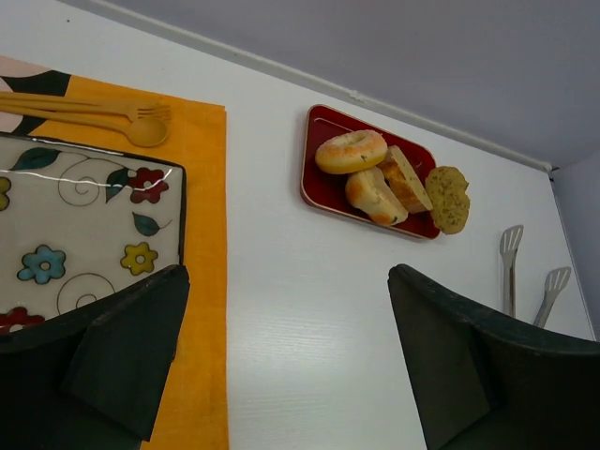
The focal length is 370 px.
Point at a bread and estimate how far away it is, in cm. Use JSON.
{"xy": [407, 187], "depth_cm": 49.5}
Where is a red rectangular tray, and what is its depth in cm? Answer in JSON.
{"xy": [322, 189], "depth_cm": 49.2}
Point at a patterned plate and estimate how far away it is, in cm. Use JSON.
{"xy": [92, 217], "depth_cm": 35.4}
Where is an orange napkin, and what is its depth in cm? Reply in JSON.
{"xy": [192, 412], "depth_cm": 34.5}
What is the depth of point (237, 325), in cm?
39.5
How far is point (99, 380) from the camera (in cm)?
8.7
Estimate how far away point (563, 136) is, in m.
0.73
